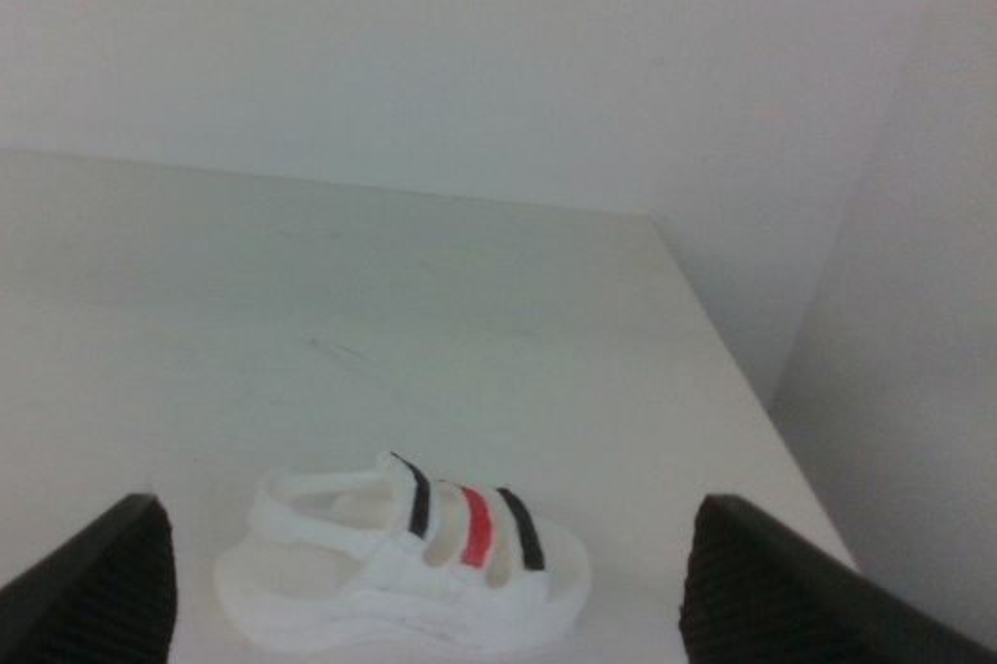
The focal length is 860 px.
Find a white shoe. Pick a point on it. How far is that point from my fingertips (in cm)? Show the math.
Where the fingertips would meet: at (438, 549), depth: about 11.9 cm
White shoe: at (404, 564), depth: about 31.0 cm
Ahead = object depth - fingertip depth = 31.0 - 11.9 = 19.1 cm
Right of the fingertips: about -0.2 cm
Down from the fingertips: about 5.6 cm
Total distance = sqrt(ahead^2 + right^2 + down^2) = sqrt(19.1^2 + (-0.2)^2 + 5.6^2) = 19.9 cm
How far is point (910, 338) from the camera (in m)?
0.563
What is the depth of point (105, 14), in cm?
58.5
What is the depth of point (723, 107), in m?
0.617
